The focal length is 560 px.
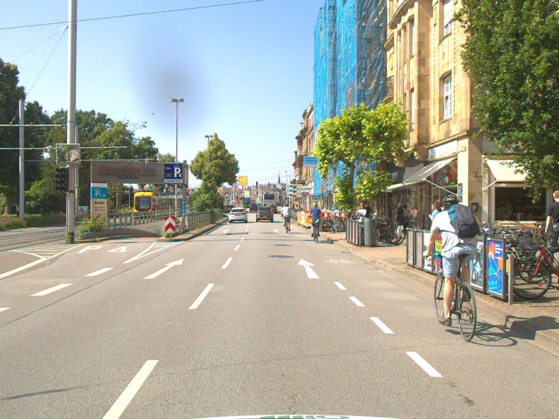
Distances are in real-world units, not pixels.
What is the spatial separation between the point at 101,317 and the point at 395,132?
1810cm

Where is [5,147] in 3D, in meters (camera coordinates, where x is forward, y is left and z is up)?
(48.24, 23.54, 5.09)

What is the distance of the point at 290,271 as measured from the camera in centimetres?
1392

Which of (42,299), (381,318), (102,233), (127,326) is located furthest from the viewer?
(102,233)

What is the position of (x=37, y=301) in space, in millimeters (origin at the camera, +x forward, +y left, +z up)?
(10002, 4297, -1566)

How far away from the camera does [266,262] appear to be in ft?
52.6

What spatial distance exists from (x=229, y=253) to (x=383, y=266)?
576 centimetres

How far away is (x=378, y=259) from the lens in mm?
16699

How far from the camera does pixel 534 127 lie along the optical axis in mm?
18585

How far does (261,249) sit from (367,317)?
12798 mm

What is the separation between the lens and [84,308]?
30.1ft

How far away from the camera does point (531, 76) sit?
59.2 ft

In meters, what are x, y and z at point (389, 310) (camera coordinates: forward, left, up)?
(8.83, -1.72, -1.50)

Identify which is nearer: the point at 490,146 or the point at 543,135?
the point at 543,135

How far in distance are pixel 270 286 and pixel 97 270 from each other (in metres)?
5.89

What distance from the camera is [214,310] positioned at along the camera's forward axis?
856 cm

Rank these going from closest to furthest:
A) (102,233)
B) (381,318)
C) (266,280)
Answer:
1. (381,318)
2. (266,280)
3. (102,233)

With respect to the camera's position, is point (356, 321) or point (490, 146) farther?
point (490, 146)

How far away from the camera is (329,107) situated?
45.3 metres

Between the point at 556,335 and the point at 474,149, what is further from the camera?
the point at 474,149

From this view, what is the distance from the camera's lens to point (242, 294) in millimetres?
10103

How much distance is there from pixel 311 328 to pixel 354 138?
18.8 meters

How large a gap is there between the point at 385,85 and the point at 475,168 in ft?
45.2
